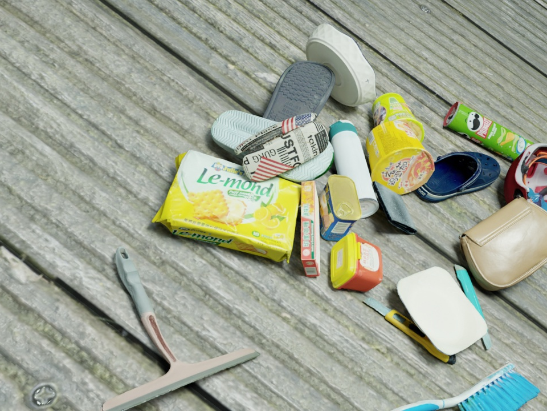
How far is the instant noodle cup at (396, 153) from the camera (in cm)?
112.5
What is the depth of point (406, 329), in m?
0.942
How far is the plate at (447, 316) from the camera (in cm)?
97.3
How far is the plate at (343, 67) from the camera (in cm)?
117.5
